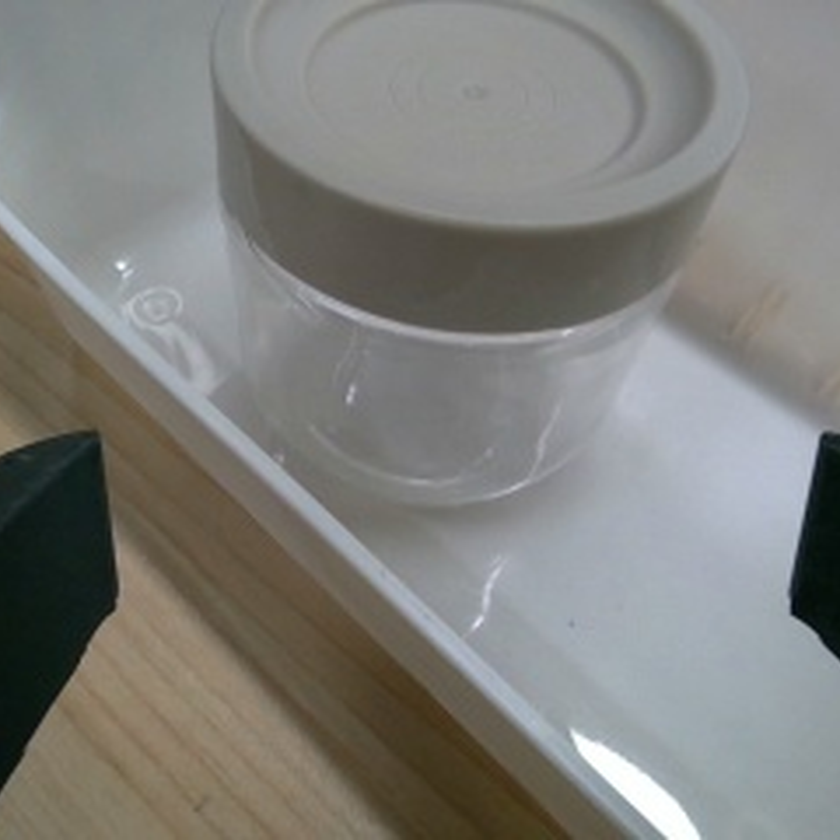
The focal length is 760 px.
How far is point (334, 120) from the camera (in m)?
0.108
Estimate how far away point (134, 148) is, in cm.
18.8
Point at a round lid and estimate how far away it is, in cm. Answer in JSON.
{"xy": [481, 145], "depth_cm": 10.8}
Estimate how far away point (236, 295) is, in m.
0.190
